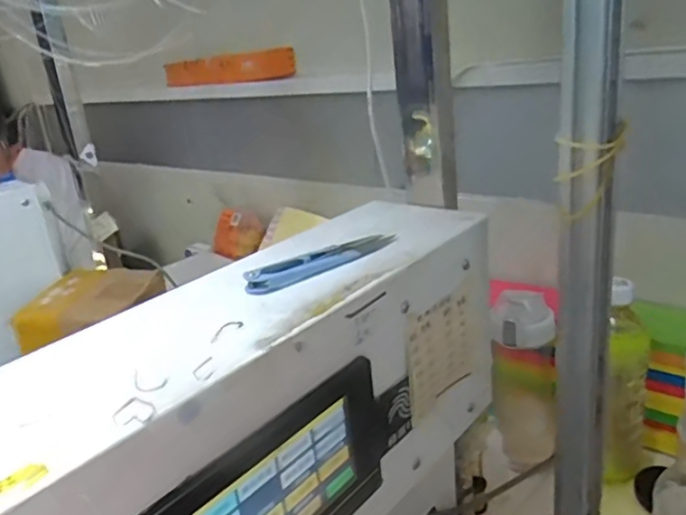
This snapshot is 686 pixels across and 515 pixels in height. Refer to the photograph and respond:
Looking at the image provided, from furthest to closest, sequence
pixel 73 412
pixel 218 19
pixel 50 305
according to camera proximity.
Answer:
pixel 218 19, pixel 50 305, pixel 73 412

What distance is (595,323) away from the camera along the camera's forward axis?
13.20 inches

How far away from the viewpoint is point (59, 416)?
0.723 feet

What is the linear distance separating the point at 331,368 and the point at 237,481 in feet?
0.222

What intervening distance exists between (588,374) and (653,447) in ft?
1.070

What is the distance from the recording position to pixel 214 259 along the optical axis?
97.0cm

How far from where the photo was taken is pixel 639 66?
504 mm

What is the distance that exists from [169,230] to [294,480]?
98.2 centimetres

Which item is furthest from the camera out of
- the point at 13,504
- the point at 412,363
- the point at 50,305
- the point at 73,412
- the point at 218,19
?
the point at 218,19

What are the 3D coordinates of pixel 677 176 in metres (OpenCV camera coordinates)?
(0.368, -0.089, 0.641)

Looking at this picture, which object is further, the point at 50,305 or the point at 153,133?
the point at 153,133

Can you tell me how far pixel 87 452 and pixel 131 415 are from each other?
1.9cm

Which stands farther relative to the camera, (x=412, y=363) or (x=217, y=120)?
(x=217, y=120)

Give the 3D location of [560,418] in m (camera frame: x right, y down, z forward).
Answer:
(0.137, 0.101, 0.366)

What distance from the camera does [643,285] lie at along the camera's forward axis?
60.3cm

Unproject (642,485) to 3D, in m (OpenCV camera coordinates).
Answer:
(0.288, 0.219, 0.559)

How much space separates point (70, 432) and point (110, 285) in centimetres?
49.6

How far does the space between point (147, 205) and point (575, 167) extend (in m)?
1.037

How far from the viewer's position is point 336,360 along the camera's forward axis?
0.939 ft

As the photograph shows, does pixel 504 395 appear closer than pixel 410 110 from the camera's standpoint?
No

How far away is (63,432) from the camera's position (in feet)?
0.685

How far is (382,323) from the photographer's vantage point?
311mm

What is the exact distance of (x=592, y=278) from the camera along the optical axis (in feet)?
1.071
